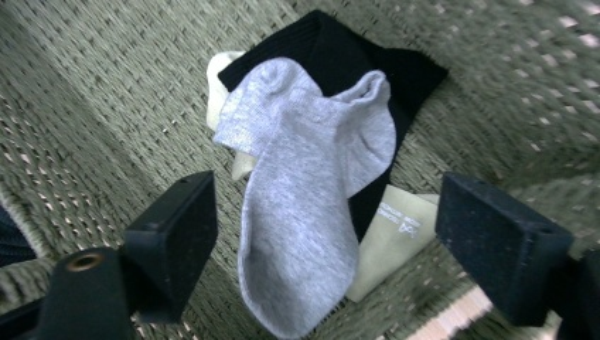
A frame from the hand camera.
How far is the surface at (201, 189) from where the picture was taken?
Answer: 84mm
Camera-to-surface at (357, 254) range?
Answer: 158mm
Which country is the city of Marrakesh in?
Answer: Morocco
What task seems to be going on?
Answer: The gripper seems to be picking socks from, or placing them into, a woven basket.
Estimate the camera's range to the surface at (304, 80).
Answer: 171mm
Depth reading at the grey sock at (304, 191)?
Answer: 147mm
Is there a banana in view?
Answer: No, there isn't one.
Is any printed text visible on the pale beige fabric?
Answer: Yes, there is small white printing on it.
